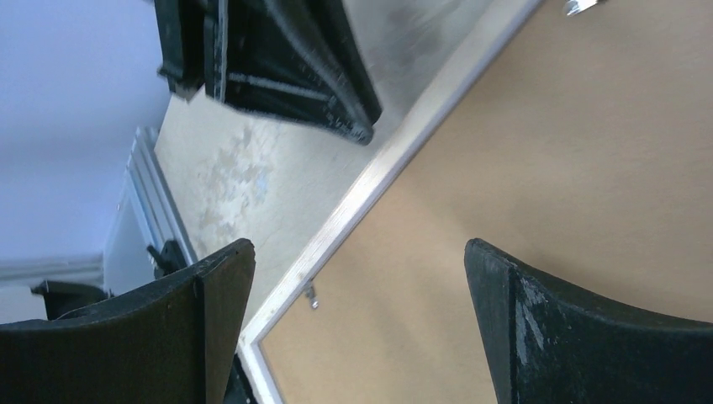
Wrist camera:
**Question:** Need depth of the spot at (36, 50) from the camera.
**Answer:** Maybe 400 millimetres.

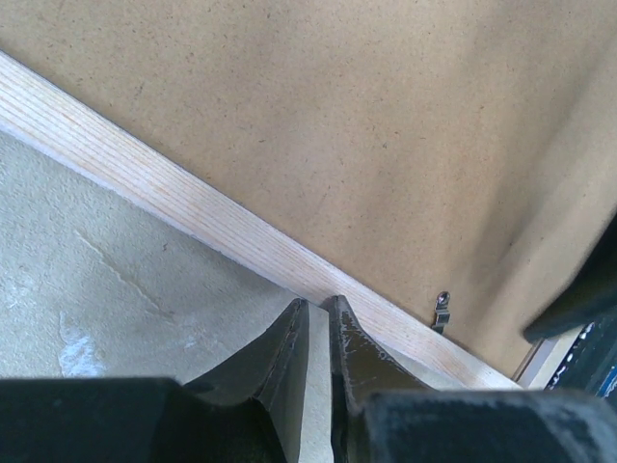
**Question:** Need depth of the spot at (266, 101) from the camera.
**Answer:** Maybe 129 millimetres.

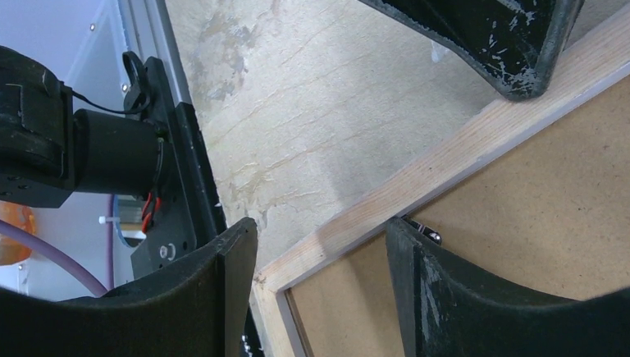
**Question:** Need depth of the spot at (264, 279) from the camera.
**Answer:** Maybe 190 millimetres.

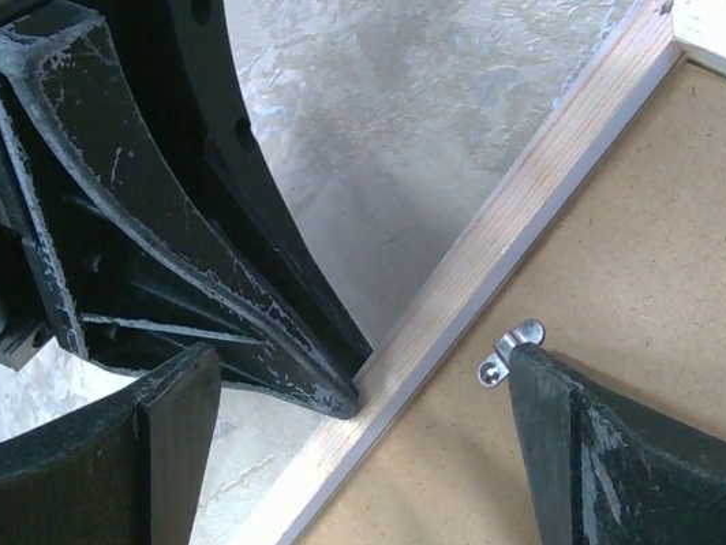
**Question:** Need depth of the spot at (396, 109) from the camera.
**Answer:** Maybe 212 millimetres.

